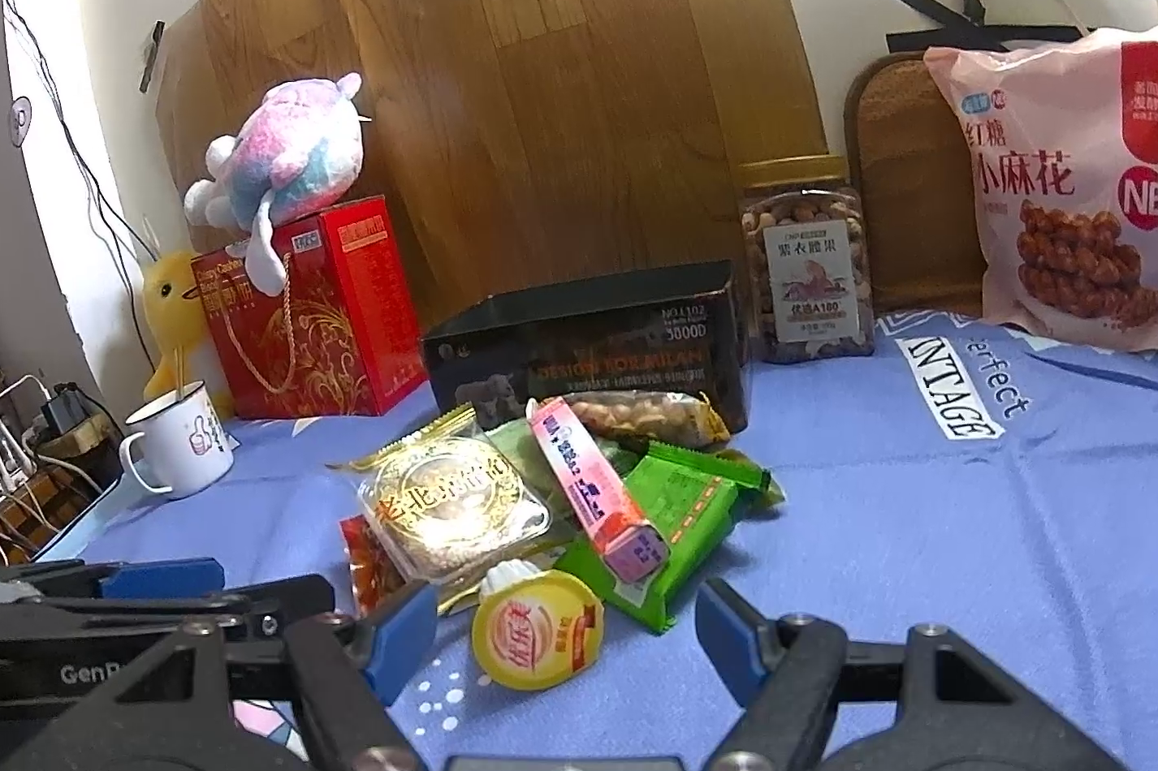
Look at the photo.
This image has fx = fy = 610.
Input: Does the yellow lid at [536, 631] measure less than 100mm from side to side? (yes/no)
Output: yes
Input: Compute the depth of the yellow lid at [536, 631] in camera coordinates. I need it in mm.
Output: 203mm
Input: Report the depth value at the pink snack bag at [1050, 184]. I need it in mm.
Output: 278mm
